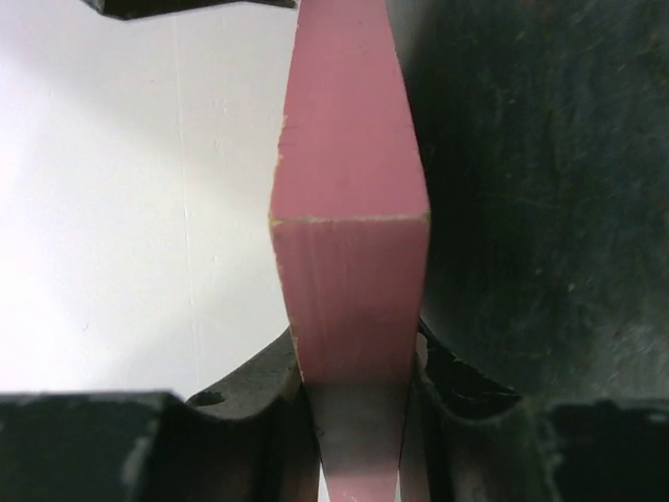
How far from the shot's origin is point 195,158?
67.2 centimetres

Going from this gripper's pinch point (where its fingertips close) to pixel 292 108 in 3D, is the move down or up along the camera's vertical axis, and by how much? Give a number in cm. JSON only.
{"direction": "up", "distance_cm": 4.5}

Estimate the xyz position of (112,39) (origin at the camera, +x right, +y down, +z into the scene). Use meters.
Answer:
(-0.290, -0.278, 0.610)

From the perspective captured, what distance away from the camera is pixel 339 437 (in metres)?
0.108

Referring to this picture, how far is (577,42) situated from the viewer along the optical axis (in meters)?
0.188

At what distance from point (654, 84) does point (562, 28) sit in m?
0.064

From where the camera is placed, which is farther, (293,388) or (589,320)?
(589,320)

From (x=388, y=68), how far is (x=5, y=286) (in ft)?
2.554

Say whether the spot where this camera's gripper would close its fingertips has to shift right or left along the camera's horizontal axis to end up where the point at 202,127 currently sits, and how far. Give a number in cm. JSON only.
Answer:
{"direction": "left", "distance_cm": 19.7}

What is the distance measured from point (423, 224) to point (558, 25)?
18.9cm

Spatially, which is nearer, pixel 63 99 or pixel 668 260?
pixel 668 260

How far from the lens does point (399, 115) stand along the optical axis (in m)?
0.080

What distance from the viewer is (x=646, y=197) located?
155 mm

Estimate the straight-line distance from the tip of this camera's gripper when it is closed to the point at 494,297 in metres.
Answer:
0.143

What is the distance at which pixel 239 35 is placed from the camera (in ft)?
2.062

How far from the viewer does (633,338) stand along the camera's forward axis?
0.529ft

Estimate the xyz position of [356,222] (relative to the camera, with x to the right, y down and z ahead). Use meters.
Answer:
(0.003, -0.004, 0.065)

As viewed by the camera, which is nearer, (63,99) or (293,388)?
(293,388)

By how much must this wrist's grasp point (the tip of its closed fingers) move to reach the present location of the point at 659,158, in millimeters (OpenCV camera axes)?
(105, -51, 0)

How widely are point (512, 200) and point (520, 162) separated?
0.021 m

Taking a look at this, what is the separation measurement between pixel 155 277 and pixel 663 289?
692 millimetres

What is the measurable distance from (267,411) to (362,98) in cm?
5.7

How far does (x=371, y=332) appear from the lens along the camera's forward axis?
82 millimetres

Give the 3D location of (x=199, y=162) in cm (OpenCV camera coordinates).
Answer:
(-19.7, -12.9, 67.5)

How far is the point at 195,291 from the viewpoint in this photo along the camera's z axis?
0.734 meters

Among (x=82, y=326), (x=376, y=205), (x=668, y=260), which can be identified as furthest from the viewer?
(x=82, y=326)

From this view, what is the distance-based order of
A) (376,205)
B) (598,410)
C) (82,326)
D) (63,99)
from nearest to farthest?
(598,410) → (376,205) → (63,99) → (82,326)
